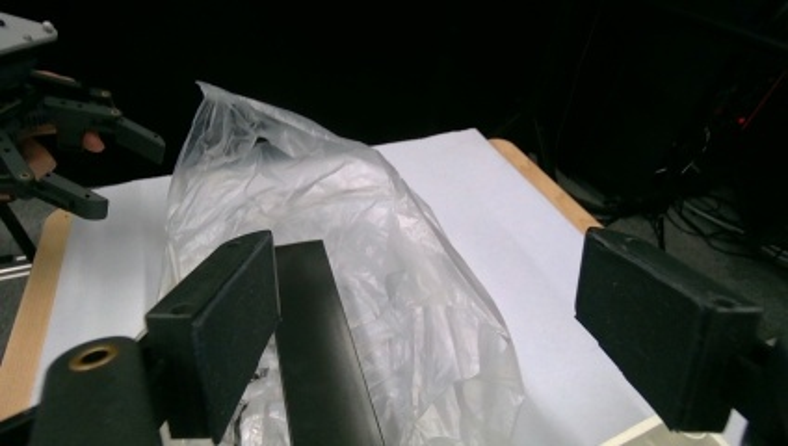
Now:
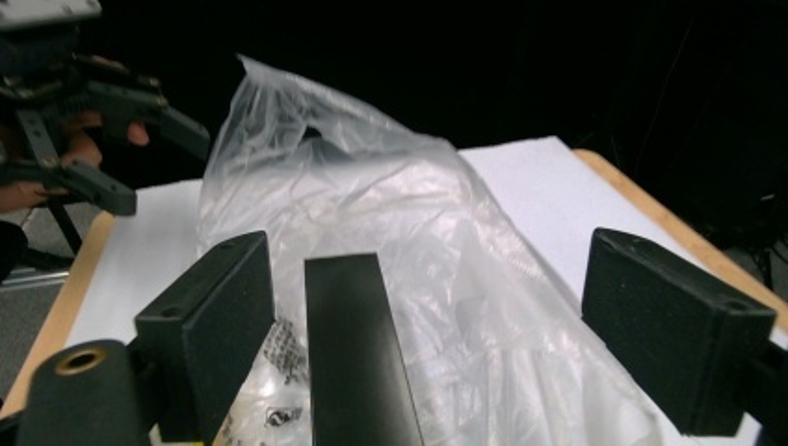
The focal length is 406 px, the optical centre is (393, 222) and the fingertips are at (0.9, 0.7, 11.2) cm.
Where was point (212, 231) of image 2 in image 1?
[179, 229]
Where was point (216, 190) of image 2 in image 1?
[181, 193]
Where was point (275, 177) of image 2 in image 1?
[231, 179]
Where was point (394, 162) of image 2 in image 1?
[334, 162]
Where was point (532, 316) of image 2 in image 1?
[437, 282]
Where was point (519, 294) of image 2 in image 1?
[428, 266]
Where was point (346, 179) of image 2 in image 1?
[292, 177]
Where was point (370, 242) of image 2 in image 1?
[316, 230]
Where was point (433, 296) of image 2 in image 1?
[371, 272]
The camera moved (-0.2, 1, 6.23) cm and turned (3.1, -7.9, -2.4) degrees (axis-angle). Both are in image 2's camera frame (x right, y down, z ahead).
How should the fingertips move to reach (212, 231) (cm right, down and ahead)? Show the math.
In image 1: (179, 229)
Lens distortion: small
With the camera's turn undone = (179, 229) rotated by (-3.1, 7.9, 2.4) degrees = (245, 243)
Shift in x = 245 - 212 = 33 px
Pixels from centre = 245 - 393 = -148 px
Depth = (focal length × move right - pixels from centre × move ahead) / shift = (406 × (-0.2) - (-148) × 6.23) / 33 = (-81.2 - (-922.04)) / 33 = 840.84 / 33 = 25.5 cm
Right of the camera = (x - centre x) × depth / focal length = (212 - 393) × 25.5 / 406 = -11.4 cm
Down from the camera = (y - centre y) × depth / focal length = (231 - 222) × 25.5 / 406 = 0.6 cm
Offset = (right, down, depth) - fingertips = (-11.4, 0.6, 25.5) - (0.9, 0.7, 11.2) = (-12.3, -0.1, 14.3) cm
Between the fingers? no
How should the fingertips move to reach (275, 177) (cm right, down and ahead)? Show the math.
In image 1: (231, 179)
Lens distortion: small, but the shift is too small to rely on once the turn is undone
Depth ≈ 29.0 cm
Right of the camera = (x - centre x) × depth / focal length = (275 - 393) × 29.0 / 406 = -8.4 cm
Down from the camera = (y - centre y) × depth / focal length = (177 - 222) × 29.0 / 406 = -3.2 cm
Offset = (right, down, depth) - fingertips = (-8.4, -3.2, 29.0) - (0.9, 0.7, 11.2) = (-9.3, -3.9, 17.8) cm
Between the fingers? no
